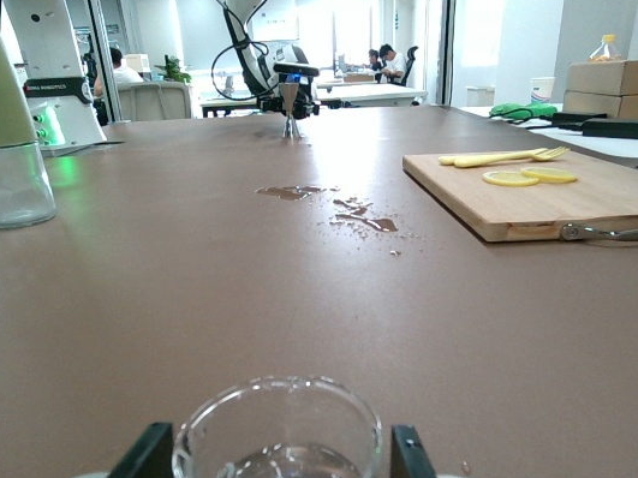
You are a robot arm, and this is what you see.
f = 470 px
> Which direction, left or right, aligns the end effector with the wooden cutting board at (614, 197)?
right
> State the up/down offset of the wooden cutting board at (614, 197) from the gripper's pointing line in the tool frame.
up 98 mm
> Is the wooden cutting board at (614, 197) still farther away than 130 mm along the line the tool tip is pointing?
yep
